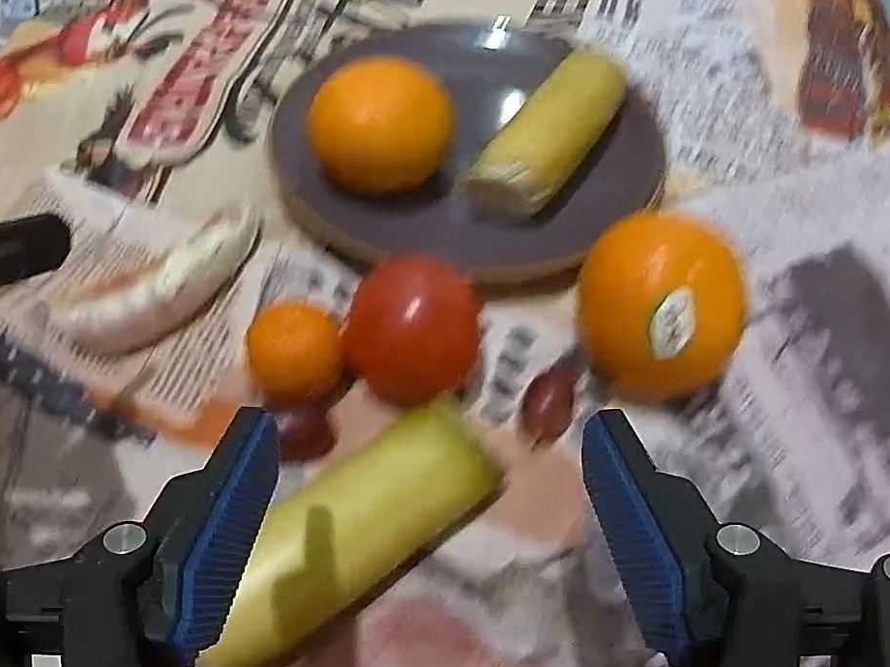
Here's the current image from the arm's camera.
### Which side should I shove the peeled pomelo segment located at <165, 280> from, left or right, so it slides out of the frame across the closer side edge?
Right.

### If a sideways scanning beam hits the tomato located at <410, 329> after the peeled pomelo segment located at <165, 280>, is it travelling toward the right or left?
Right.

